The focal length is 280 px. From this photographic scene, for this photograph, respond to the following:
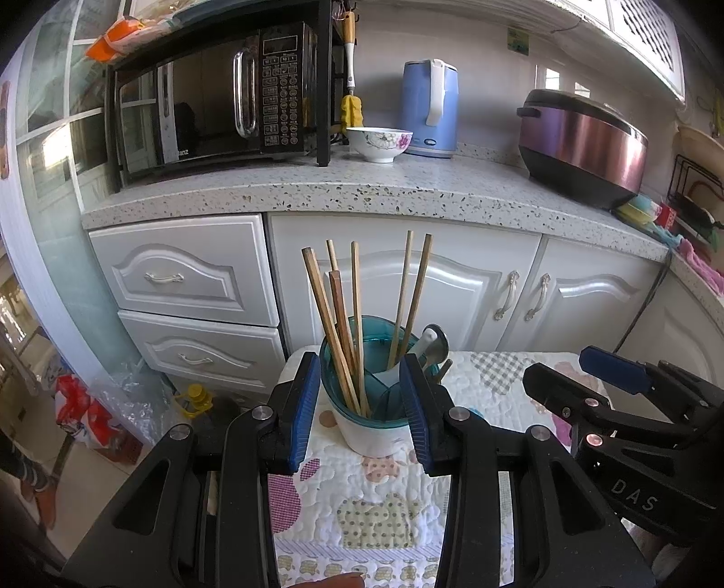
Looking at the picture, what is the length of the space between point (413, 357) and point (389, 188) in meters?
0.276

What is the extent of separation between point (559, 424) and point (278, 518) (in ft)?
1.368

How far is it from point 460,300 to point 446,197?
196 millimetres

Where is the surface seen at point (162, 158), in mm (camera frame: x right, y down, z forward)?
(-604, -422, 627)

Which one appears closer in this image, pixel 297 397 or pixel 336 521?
pixel 297 397

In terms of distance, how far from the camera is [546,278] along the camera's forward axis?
419mm

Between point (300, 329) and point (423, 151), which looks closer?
point (300, 329)

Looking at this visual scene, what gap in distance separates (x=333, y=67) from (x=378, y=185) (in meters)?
0.435

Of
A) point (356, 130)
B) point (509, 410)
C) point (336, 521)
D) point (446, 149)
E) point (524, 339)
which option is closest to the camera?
point (336, 521)

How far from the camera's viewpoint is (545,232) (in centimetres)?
35.1

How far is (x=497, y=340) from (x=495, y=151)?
1.860 ft

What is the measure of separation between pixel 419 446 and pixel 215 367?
0.613m

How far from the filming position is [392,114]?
2.171 feet

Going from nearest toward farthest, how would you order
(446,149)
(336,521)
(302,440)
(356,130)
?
(302,440), (336,521), (356,130), (446,149)

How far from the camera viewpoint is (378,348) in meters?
0.318

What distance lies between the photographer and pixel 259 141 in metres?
0.399

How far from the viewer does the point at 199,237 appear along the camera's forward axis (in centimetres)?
39.0

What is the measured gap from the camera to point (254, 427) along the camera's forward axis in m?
0.072

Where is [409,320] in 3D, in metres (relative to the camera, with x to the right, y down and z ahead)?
(0.055, 0.026, 0.295)

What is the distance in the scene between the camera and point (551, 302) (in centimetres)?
45.6

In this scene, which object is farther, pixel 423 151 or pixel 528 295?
pixel 423 151

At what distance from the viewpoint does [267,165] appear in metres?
0.453

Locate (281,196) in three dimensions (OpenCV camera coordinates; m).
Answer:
(-0.103, -0.135, 0.351)
